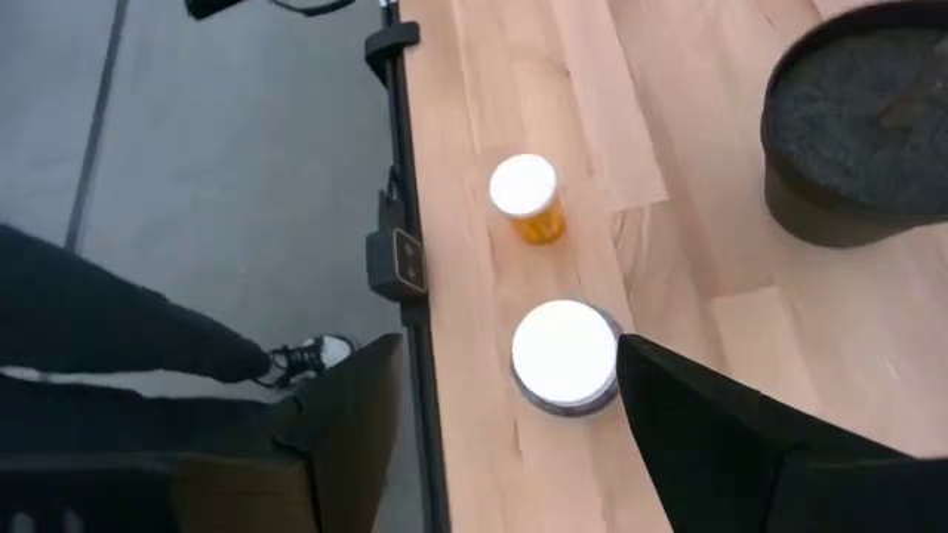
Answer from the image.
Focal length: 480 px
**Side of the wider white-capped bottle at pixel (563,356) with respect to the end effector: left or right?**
right

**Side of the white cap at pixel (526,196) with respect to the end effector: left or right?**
right

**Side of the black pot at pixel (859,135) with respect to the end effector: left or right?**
right

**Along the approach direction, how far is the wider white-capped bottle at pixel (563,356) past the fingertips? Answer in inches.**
4.1 in

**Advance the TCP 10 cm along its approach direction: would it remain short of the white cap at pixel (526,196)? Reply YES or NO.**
YES

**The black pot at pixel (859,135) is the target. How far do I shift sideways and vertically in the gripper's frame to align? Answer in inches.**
right by 7.4 in / up by 1.3 in

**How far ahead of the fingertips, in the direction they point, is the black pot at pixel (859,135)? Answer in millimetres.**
157 mm

